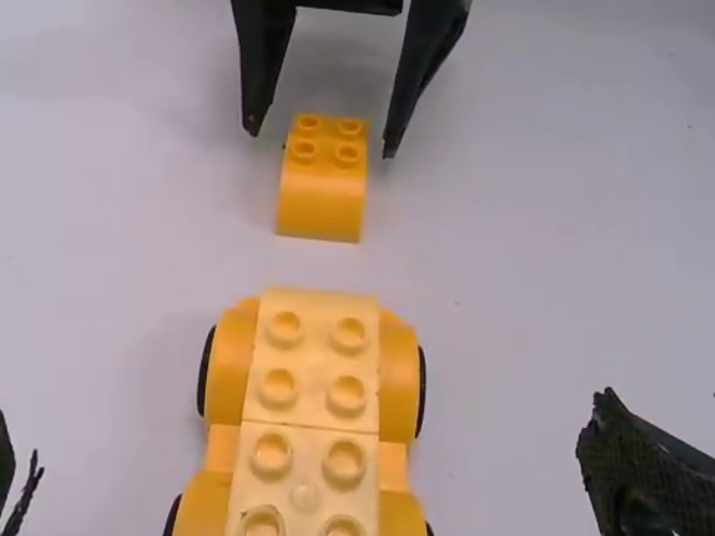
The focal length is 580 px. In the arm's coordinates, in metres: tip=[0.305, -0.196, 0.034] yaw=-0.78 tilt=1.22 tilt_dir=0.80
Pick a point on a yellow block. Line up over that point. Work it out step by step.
Yellow block: at (324, 173)
Spot straight below the gripper: (294, 508)
Error right in the picture ~ 0.012 m
Error up in the picture ~ 0.122 m
Picture right, in the arm's axes = (cos(yaw), sin(yaw)) = (cos(-0.78), sin(-0.78)) = (0.711, -0.703)
Picture up, in the arm's axes = (-sin(yaw), cos(yaw)) = (0.703, 0.711)
Move = error right * picture right + error up * picture up = 0.012 * (0.711, -0.703) + 0.122 * (0.703, 0.711) = (0.094, 0.078) m
New position = tip + move = (0.305, -0.196) + (0.094, 0.078) = (0.399, -0.118) m
Distance to move = sqrt(0.094**2 + 0.078**2) = 0.122 m
Lined up to begin with (within 0.02 m)? 0.122 >= 0.02, so no
